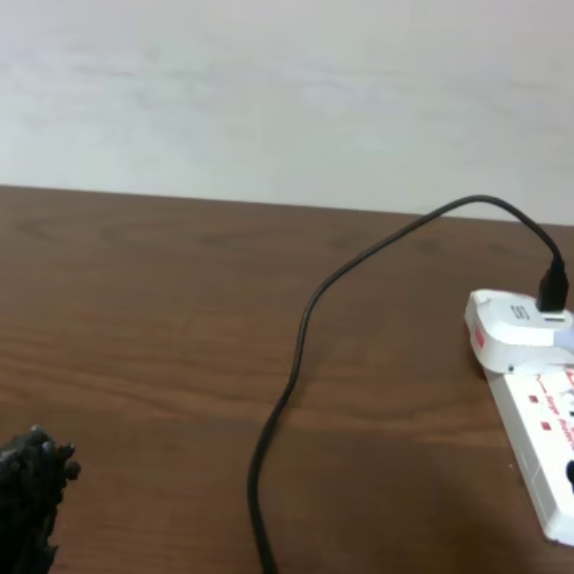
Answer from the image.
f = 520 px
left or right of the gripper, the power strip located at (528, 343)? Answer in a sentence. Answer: For alignment with the power strip, the direction of travel is right.
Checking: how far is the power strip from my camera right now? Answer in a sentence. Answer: The z-distance from the camera to the power strip is 320 mm.
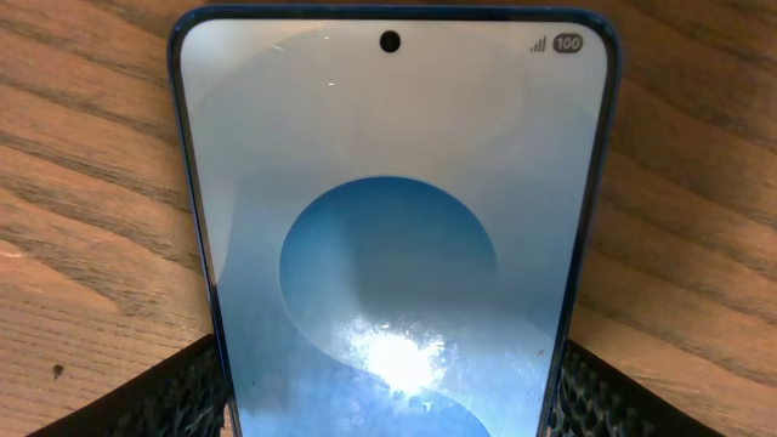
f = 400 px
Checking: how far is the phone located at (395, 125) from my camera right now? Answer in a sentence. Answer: The z-distance from the camera to the phone is 67 mm.
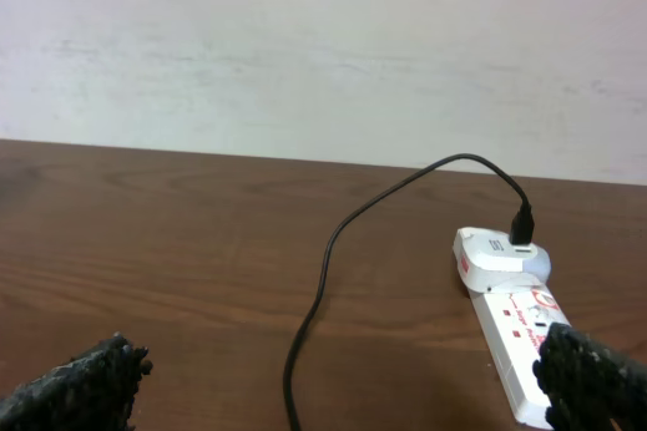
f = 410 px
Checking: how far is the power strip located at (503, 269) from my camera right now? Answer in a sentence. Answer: The z-distance from the camera to the power strip is 319 mm.
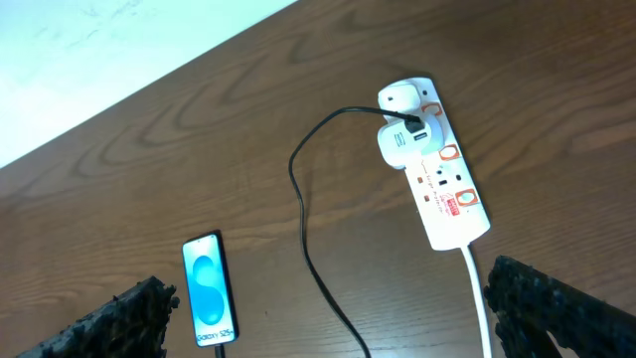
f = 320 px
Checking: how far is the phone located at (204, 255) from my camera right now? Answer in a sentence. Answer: The z-distance from the camera to the phone is 495 mm.
